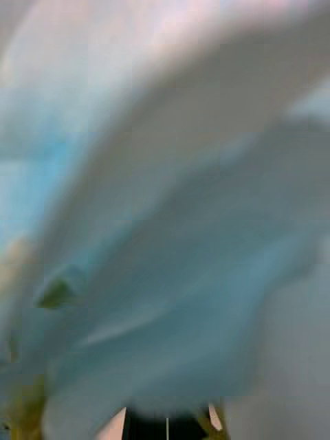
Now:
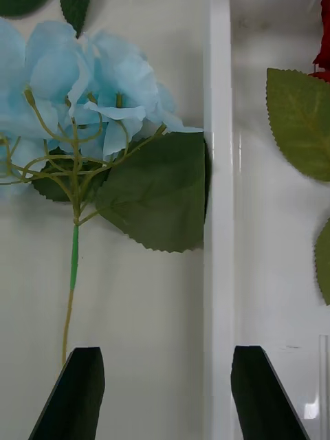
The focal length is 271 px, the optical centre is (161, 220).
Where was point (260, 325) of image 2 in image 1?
out of view
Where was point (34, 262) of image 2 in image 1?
out of view
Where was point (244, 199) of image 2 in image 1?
out of view
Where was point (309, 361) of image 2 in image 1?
out of view
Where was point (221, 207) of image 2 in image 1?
out of view
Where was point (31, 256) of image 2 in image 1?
out of view
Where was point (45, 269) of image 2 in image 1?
out of view
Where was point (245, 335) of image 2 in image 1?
out of view
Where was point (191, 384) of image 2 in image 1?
out of view
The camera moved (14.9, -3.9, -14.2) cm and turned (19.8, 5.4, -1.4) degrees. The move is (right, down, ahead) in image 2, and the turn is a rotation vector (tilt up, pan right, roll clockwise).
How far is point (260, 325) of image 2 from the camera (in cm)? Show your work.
Same point in image 1: out of view, so can't triangulate
Estimated depth ≈ 18.3 cm
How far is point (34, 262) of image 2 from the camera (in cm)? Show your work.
Same point in image 1: out of view, so can't triangulate
Estimated depth ≈ 21.6 cm
